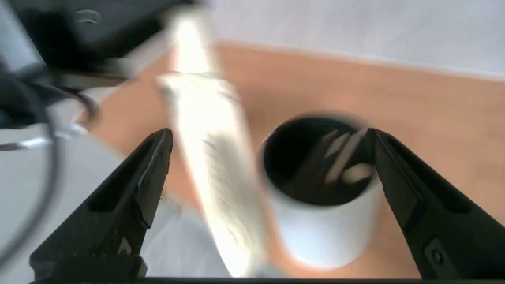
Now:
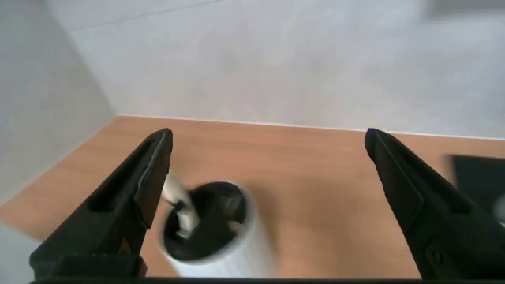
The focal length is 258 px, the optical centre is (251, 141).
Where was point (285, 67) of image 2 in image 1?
out of view
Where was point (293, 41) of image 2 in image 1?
out of view
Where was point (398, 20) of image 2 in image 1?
out of view
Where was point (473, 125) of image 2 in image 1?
out of view
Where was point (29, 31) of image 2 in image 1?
out of view
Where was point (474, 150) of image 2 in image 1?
out of view
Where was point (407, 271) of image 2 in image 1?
out of view
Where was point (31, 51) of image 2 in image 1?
out of view
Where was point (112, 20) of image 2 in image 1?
out of view
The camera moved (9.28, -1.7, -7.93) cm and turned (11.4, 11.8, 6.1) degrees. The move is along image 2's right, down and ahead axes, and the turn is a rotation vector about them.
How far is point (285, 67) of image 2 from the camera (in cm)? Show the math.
Match in image 1: out of view, so can't triangulate
Estimated depth ≈ 69.9 cm
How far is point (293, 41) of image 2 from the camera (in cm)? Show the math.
Match in image 1: out of view, so can't triangulate
Estimated depth ≈ 64.3 cm
